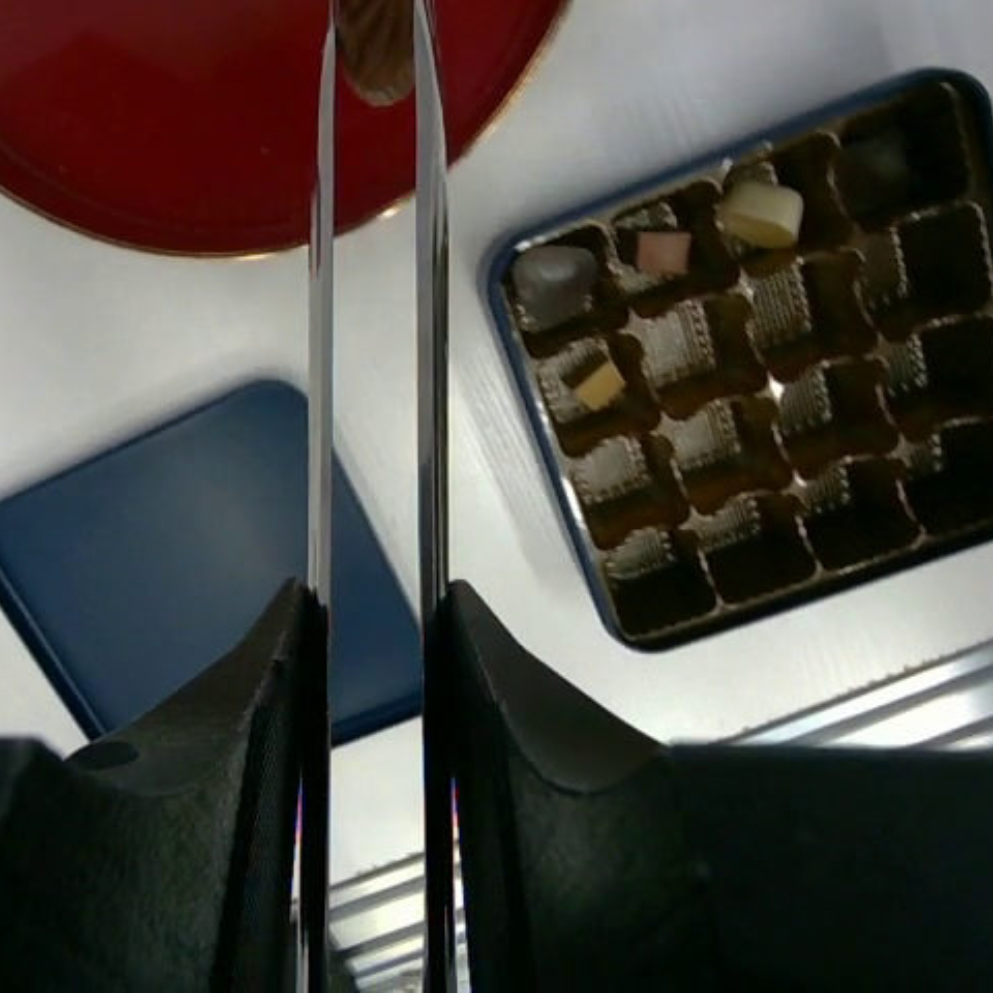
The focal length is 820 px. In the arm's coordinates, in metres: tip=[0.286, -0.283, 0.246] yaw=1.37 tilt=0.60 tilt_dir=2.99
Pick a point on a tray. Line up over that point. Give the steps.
Tray: at (822, 425)
Going straight down, the gripper lands at: (396, 402)
Error right in the image ≈ 0.191 m
Error up in the image ≈ -0.006 m
Image right, in the arm's axes = (cos(yaw), sin(yaw)) = (cos(1.37), sin(1.37)) = (0.199, 0.980)
Image up, in the arm's axes = (-sin(yaw), cos(yaw)) = (-0.980, 0.199)
Move = error right · image right + error up · image up = 0.191 · (0.199, 0.980) + (-0.006) · (-0.980, 0.199) = (0.044, 0.186) m
New position = tip + move = (0.286, -0.283) + (0.044, 0.186) = (0.330, -0.097) m
Distance to move = √(0.044² + 0.186²) = 0.191 m
Lined up before moving (within 0.02 m)? 0.191 ≥ 0.02, so no
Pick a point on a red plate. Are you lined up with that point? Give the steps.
Red plate: at (152, 123)
Going straight down, the gripper lands at: (396, 402)
Error right in the image ≈ -0.101 m
Error up in the image ≈ 0.117 m
Image right, in the arm's axes = (cos(yaw), sin(yaw)) = (cos(1.37), sin(1.37)) = (0.199, 0.980)
Image up, in the arm's axes = (-sin(yaw), cos(yaw)) = (-0.980, 0.199)
Move = error right · image right + error up · image up = -0.101 · (0.199, 0.980) + 0.117 · (-0.980, 0.199) = (-0.135, -0.076) m
New position = tip + move = (0.286, -0.283) + (-0.135, -0.076) = (0.151, -0.359) m
Distance to move = √((-0.135)² + (-0.076)²) = 0.155 m
Lined up (within 0.02 m)? 0.155 ≥ 0.02, so no
